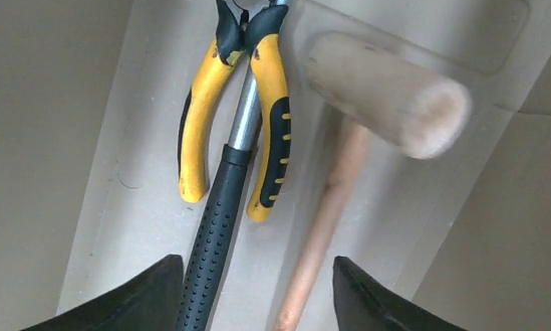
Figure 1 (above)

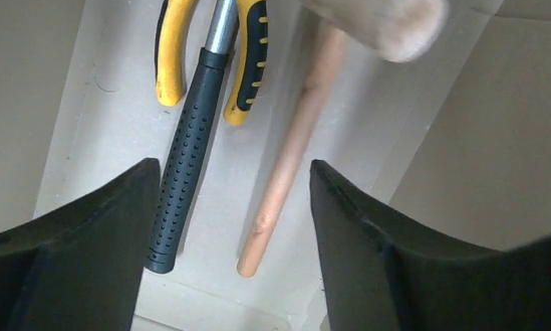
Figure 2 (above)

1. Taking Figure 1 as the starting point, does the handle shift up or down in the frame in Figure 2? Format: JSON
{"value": "up"}
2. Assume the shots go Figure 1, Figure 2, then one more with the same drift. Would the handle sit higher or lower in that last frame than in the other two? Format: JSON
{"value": "higher"}
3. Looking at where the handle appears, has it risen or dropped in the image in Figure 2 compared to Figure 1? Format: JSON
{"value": "risen"}
